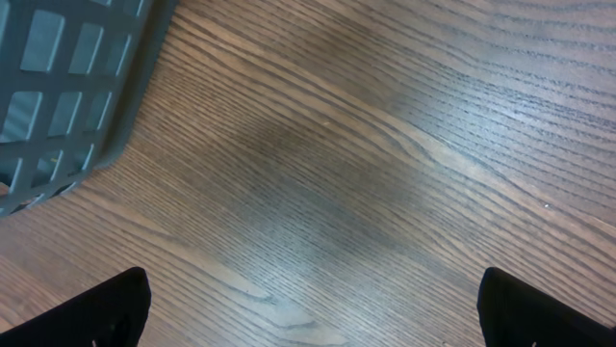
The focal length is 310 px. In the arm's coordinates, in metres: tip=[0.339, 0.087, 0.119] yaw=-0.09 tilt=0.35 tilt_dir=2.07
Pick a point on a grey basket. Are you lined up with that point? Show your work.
Grey basket: pixel (48, 128)
Going straight down, the gripper lands at: (344, 192)
Offset right in the picture ~ -0.150 m
Offset up in the picture ~ 0.045 m
Picture right, in the arm's axes = (cos(yaw), sin(yaw)) = (cos(-0.09), sin(-0.09)) = (0.996, -0.090)
Picture up, in the arm's axes = (-sin(yaw), cos(yaw)) = (0.090, 0.996)
Move = offset right * picture right + offset up * picture up = -0.150 * (0.996, -0.090) + 0.045 * (0.090, 0.996) = (-0.145, 0.058) m
New position = tip + move = (0.339, 0.087) + (-0.145, 0.058) = (0.194, 0.145) m
Length of the move = sqrt((-0.145)**2 + 0.058**2) = 0.156 m
Lined up (within 0.02 m)? 0.156 >= 0.02, so no
